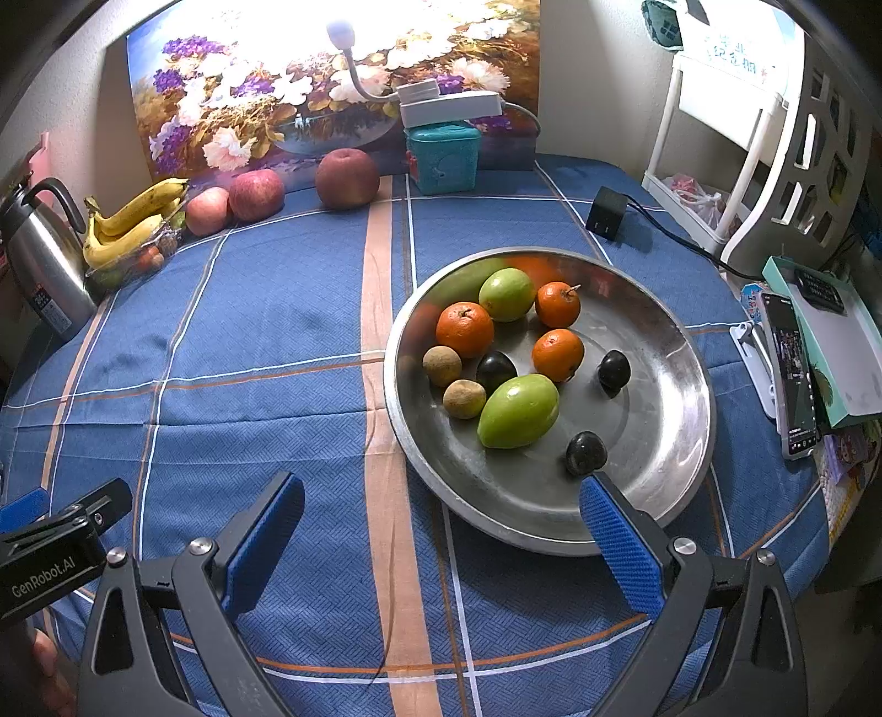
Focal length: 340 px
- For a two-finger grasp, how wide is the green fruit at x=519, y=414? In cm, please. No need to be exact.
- My estimate is 5 cm.
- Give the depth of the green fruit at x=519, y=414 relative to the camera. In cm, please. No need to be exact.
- The camera is 18 cm from the green fruit at x=519, y=414.
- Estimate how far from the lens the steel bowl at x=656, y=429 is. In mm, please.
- I'd say 207 mm.
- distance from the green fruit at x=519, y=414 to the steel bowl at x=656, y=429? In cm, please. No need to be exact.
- Somewhere around 12 cm.
